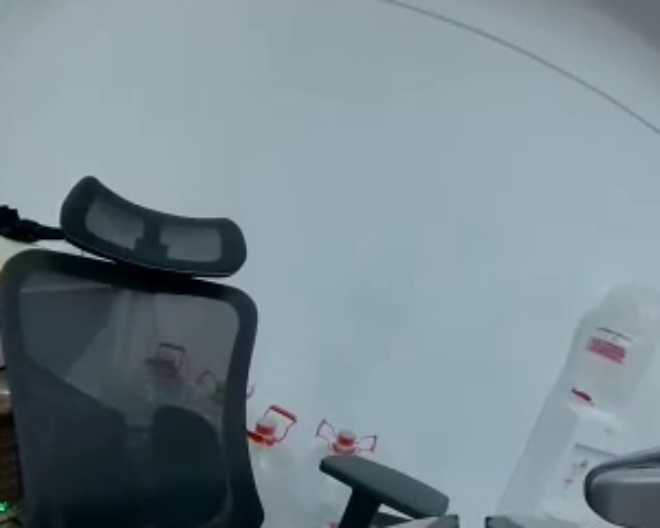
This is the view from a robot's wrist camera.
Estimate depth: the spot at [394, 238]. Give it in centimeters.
about 119.8 cm

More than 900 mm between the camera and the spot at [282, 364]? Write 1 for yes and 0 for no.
1

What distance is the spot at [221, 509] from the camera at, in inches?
about 23.3 in

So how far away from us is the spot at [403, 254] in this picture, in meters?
about 1.185 m

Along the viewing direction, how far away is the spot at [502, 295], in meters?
about 1.096 m

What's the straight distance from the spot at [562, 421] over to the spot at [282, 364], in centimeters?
about 104.3 cm

